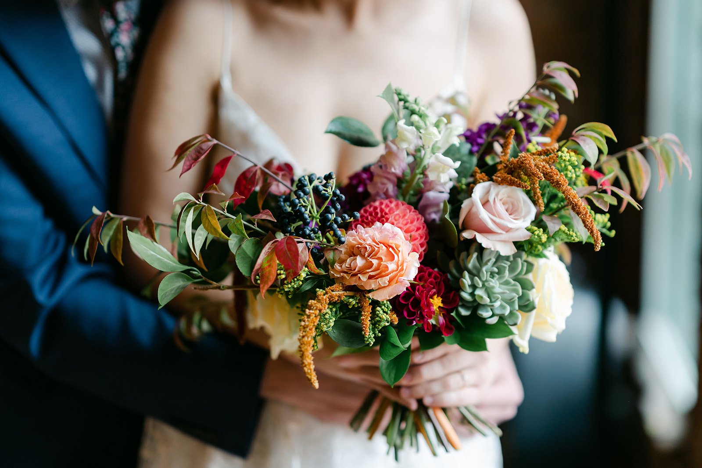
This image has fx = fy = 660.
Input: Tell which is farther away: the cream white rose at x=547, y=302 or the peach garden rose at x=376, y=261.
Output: The cream white rose.
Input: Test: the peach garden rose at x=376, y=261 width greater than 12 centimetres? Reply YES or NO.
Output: NO.
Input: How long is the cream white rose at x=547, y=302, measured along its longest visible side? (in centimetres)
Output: 9.1 centimetres.
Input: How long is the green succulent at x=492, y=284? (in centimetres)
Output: 7.9 centimetres.
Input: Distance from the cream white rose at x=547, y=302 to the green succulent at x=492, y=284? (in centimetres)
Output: 7.5 centimetres.
